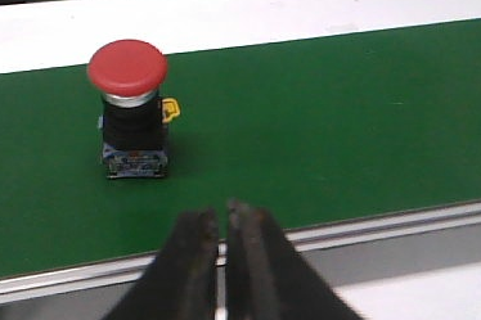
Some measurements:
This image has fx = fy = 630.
<question>Is the red button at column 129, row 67 narrow enough to go between the gripper's fingers at their full opening of 1.9 cm? (yes/no)</question>
<answer>no</answer>
<question>For horizontal centring in the photo, must the red button travel left or right?</question>
<answer>right</answer>
